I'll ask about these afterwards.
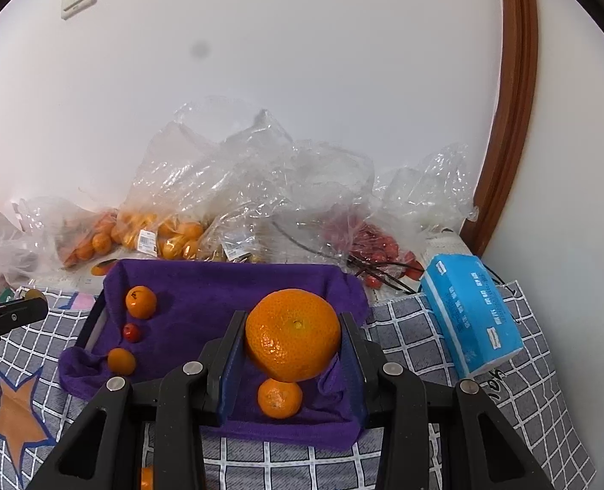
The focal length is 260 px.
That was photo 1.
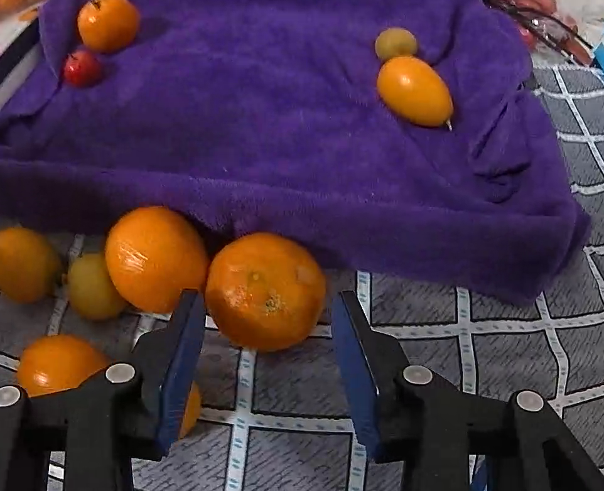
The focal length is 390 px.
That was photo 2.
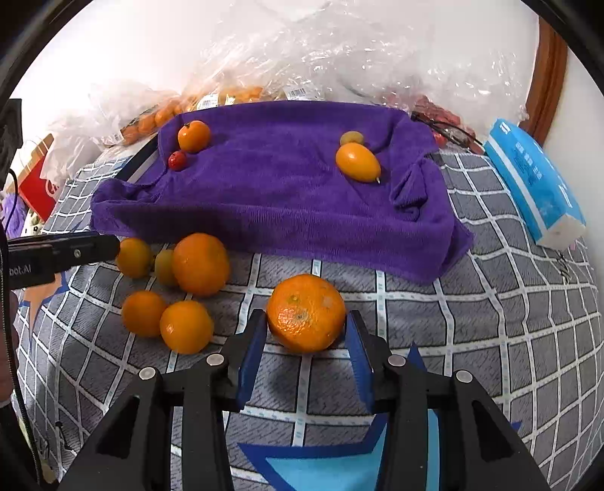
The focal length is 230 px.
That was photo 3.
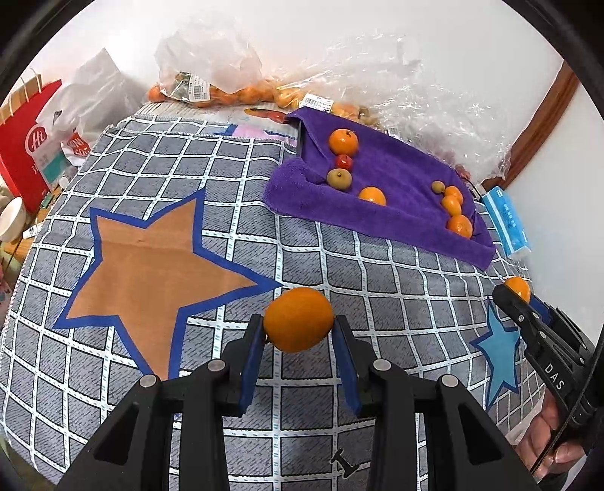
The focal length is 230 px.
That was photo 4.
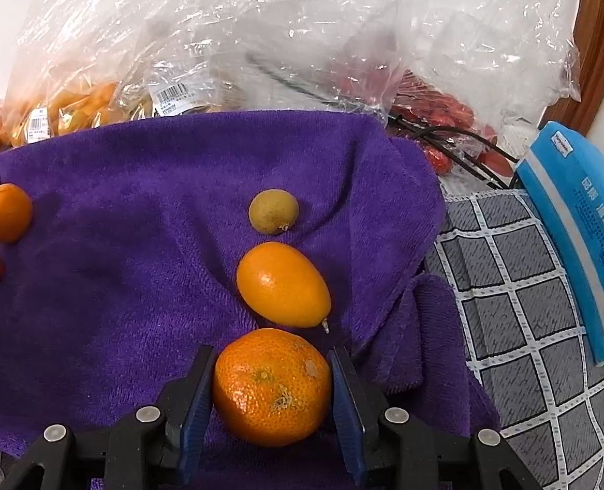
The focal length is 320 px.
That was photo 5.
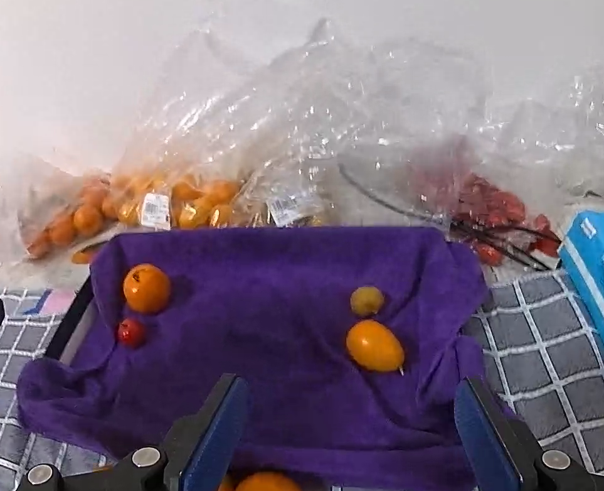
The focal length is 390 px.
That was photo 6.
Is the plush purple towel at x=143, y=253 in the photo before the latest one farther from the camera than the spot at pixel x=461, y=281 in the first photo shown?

No.

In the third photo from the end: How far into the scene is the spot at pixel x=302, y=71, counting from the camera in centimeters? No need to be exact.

32

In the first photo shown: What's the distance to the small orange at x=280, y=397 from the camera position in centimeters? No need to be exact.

20

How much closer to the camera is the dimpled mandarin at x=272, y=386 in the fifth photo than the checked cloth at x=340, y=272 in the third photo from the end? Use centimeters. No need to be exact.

12

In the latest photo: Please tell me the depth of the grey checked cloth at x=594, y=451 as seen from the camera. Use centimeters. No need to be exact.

17

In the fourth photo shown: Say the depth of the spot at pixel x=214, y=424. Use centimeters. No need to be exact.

5

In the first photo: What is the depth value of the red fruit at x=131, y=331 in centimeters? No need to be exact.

26

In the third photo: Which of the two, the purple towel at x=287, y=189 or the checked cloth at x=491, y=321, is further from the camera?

purple towel

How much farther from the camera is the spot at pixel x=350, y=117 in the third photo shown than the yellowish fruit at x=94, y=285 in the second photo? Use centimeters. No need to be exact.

11

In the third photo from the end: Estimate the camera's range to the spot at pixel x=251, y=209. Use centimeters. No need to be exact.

21

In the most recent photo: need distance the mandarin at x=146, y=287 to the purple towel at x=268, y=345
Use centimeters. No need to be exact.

12

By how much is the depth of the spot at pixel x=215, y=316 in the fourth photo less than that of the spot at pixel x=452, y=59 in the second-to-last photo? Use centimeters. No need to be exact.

9

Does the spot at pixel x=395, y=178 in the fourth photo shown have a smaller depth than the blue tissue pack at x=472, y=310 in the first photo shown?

No.

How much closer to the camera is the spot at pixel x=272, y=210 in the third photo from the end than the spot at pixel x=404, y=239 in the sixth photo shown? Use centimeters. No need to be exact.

11

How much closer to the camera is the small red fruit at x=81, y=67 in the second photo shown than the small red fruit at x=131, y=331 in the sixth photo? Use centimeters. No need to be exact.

10

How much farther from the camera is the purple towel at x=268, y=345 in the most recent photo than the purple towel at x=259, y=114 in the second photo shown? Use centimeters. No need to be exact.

10

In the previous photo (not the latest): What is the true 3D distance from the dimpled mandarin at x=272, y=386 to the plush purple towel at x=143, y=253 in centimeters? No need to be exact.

11

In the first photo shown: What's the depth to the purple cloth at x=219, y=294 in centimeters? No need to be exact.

33

